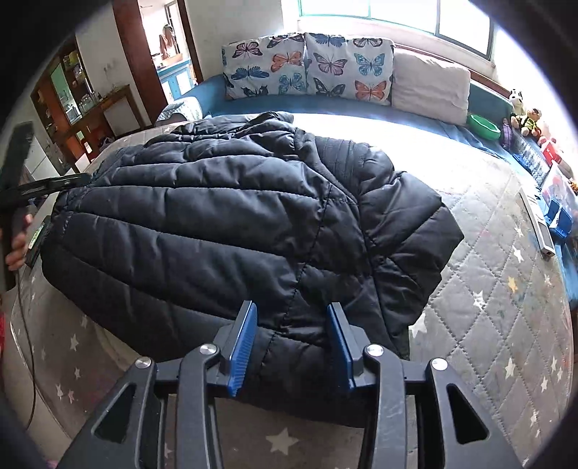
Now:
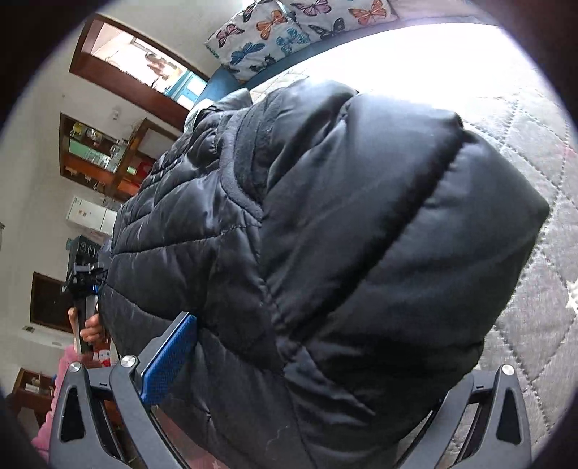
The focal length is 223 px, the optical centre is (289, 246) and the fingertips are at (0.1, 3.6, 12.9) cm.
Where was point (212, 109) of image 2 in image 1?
[276, 118]
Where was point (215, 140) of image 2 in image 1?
[294, 141]
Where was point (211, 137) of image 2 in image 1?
[290, 138]
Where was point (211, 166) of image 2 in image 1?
[291, 157]
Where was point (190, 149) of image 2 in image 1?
[259, 135]
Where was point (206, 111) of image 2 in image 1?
[270, 114]
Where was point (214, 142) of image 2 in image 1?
[294, 142]
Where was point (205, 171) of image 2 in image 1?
[282, 157]
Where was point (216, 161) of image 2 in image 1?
[296, 155]
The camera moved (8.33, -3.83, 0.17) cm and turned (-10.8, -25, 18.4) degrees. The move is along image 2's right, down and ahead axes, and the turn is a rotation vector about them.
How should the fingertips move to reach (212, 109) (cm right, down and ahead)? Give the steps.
In image 1: (276, 118)
Lens distortion: large, but it mostly cancels out here
Corrected for the turn = (276, 118) rotated by (10.8, 25, -18.4) degrees = (325, 46)
Parallax in x = 325 - 212 = 113 px
Pixels from centre = 325 - 289 = 36 px
Depth = (focal length * move right - pixels from centre * move ahead) / parallax = (223 * 8.33 - 36 * 0.17) / 113 = (1857.59 - 6.12) / 113 = 1851.47 / 113 = 16.4 cm
Right of the camera ≈ -7.0 cm
Down from the camera ≈ -12.3 cm
From the fingertips = (right, down, depth) - fingertips = (-7.0, -12.3, 16.4) - (0.1, 3.6, 12.9) = (-7.1, -15.9, 3.5) cm
Between the fingers? no
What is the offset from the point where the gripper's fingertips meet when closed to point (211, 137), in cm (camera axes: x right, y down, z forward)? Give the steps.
In image 1: (290, 138)
Lens distortion: large, but it mostly cancels out here
Corrected for the turn = (290, 138) rotated by (10.8, 25, -18.4) degrees = (348, 59)
Parallax in x = 348 - 211 = 137 px
Pixels from centre = 348 - 289 = 59 px
Depth = (focal length * move right - pixels from centre * move ahead) / parallax = (223 * 8.33 - 59 * 0.17) / 137 = (1857.59 - 10.03) / 137 = 1847.56 / 137 = 13.5 cm
Right of the camera ≈ -5.4 cm
Down from the camera ≈ -7.6 cm
From the fingertips = (right, down, depth) - fingertips = (-5.4, -7.6, 13.5) - (0.1, 3.6, 12.9) = (-5.5, -11.2, 0.6) cm
Between the fingers? no
